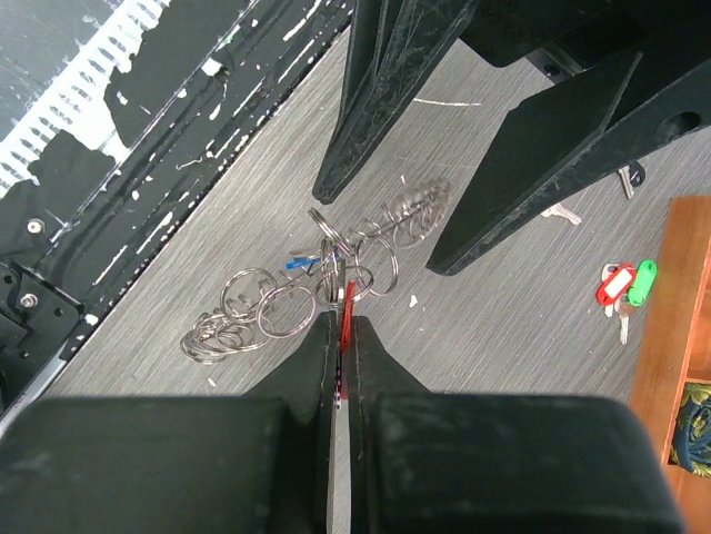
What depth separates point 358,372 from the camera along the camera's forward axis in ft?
0.311

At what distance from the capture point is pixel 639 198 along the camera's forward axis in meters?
0.428

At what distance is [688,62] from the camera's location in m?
0.101

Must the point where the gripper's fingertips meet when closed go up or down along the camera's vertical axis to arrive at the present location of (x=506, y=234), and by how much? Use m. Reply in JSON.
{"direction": "up", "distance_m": 0.030}

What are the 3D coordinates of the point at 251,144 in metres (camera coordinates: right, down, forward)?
(-0.078, -0.102, 0.347)

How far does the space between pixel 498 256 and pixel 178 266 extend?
0.280 metres

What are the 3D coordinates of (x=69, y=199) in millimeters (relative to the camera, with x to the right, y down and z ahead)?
(-209, -54, 322)

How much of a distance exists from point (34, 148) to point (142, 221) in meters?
0.089

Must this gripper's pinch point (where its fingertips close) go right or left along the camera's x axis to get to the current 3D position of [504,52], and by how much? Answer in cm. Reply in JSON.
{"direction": "right", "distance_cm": 5.7}

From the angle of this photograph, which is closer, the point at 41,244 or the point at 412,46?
the point at 412,46

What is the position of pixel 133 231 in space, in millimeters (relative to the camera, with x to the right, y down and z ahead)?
(-167, -31, 336)

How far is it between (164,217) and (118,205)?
1.38 inches

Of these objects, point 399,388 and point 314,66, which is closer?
point 399,388

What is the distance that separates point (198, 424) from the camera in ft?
0.110

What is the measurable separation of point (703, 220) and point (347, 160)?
42.4cm

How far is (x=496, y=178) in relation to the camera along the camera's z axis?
145 millimetres

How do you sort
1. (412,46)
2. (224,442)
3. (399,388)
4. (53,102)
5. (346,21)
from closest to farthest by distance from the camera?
(224,442) < (399,388) < (412,46) < (53,102) < (346,21)

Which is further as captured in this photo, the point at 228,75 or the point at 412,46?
the point at 228,75

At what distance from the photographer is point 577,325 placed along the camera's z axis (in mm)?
428

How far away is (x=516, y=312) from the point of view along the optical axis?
16.24 inches

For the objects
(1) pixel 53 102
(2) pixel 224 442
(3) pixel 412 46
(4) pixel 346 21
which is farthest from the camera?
(4) pixel 346 21

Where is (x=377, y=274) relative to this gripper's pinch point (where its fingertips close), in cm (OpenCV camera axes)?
(2.6, -1.6, 22.9)

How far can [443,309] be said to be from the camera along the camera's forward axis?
15.63 inches

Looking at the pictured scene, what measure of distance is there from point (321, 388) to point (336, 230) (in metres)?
0.282

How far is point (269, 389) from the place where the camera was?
8.5 cm

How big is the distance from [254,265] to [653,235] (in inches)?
15.51

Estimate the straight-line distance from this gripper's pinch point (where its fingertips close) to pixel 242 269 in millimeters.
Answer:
224
